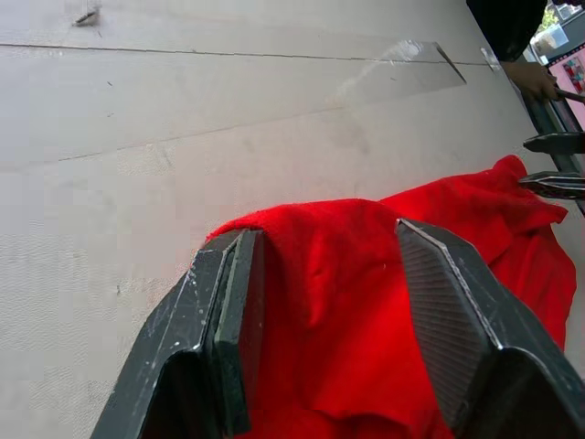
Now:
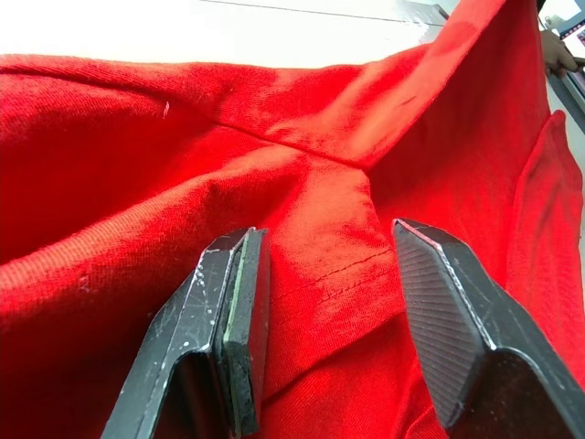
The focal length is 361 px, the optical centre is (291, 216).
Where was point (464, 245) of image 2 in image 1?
on the gripper
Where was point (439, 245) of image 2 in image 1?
on the gripper
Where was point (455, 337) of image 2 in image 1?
on the gripper
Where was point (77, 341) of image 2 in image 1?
on the gripper
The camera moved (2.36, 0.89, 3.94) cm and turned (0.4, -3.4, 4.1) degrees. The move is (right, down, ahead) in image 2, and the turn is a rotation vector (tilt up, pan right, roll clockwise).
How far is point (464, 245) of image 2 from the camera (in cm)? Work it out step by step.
Match in image 1: it moves with the camera, so can't triangulate
Depth ~ 7.4 cm
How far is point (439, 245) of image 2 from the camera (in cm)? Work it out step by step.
Match in image 1: it moves with the camera, so can't triangulate
Depth ~ 7.4 cm
